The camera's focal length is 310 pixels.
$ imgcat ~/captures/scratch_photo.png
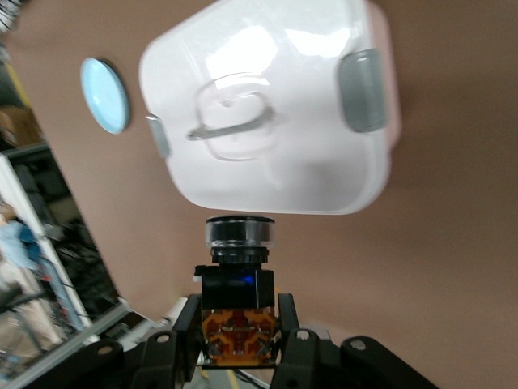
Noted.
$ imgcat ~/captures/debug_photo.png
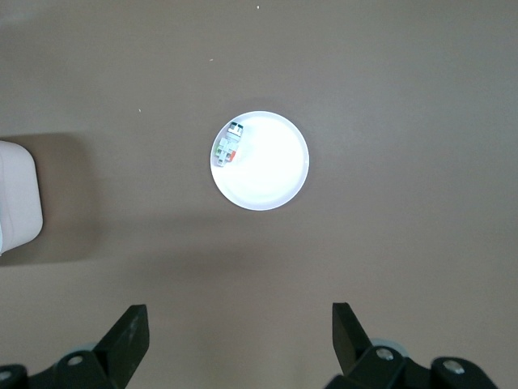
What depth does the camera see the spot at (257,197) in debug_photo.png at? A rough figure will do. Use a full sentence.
The estimated depth of the spot at (257,197) in debug_photo.png from the camera is 24 inches.
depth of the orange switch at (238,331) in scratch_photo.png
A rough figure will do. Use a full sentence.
The camera's distance to the orange switch at (238,331) in scratch_photo.png comes out to 5 inches.
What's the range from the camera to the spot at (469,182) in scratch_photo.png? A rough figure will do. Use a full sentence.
From the lens, the spot at (469,182) in scratch_photo.png is about 15 inches away.
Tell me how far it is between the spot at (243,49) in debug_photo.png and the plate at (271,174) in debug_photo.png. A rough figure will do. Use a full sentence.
The spot at (243,49) in debug_photo.png and the plate at (271,174) in debug_photo.png sit about 9 inches from each other.
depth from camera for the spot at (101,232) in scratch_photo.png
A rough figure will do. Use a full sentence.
The depth of the spot at (101,232) in scratch_photo.png is 50 inches.
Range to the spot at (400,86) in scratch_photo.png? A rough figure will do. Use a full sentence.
The spot at (400,86) in scratch_photo.png has a depth from the camera of 15 inches.
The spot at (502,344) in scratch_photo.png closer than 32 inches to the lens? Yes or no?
yes
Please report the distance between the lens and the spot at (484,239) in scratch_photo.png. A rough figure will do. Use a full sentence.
Looking through the camera, the spot at (484,239) in scratch_photo.png is about 15 inches away.
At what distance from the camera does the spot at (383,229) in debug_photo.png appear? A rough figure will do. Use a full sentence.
From the lens, the spot at (383,229) in debug_photo.png is about 24 inches away.
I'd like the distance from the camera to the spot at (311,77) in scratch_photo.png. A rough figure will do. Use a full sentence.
In camera coordinates, the spot at (311,77) in scratch_photo.png has a depth of 11 inches.
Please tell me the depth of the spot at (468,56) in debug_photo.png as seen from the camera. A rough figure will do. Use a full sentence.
The spot at (468,56) in debug_photo.png appears at a camera distance of 22 inches.
